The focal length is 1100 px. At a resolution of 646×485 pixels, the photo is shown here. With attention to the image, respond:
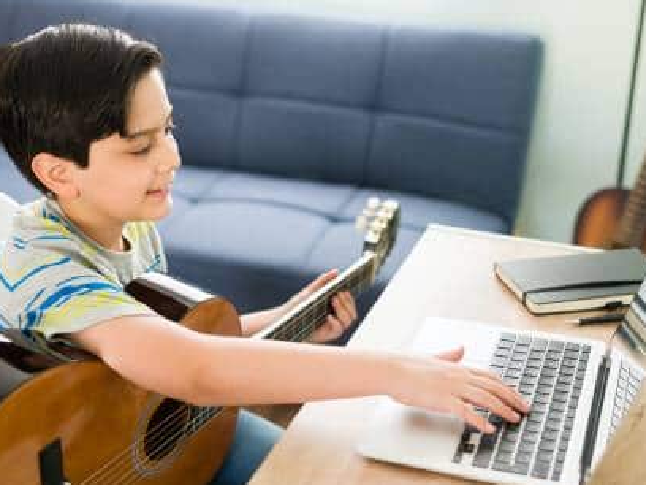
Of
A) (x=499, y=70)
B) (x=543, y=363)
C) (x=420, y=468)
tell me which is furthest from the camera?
(x=499, y=70)

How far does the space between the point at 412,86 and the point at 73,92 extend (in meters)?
1.66

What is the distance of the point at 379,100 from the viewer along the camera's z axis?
2894mm

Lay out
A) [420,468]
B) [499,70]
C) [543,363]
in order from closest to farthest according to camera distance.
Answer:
[420,468], [543,363], [499,70]

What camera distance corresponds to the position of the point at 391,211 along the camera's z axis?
185cm

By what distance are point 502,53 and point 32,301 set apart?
71.4 inches

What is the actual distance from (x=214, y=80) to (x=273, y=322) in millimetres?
1517

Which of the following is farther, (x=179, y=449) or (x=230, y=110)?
(x=230, y=110)

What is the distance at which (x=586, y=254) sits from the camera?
1682 millimetres

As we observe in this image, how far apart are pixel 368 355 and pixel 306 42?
1.84 m

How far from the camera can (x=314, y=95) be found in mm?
2933

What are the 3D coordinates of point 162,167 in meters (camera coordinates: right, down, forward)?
(-0.20, -0.09, 1.36)

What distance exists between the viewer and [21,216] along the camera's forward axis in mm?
1360

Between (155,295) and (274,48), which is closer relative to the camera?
(155,295)

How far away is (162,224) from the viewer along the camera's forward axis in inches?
104

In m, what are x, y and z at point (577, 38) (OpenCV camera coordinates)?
(0.66, -0.53, 2.90)

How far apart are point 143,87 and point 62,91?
9 centimetres

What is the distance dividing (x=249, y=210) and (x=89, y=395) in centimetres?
150

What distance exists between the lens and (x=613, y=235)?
270 cm

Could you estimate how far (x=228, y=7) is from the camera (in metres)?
3.08

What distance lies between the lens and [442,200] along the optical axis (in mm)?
2863

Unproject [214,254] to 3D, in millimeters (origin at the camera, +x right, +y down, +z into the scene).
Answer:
(-248, 27, 2514)

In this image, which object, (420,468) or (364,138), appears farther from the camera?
(364,138)
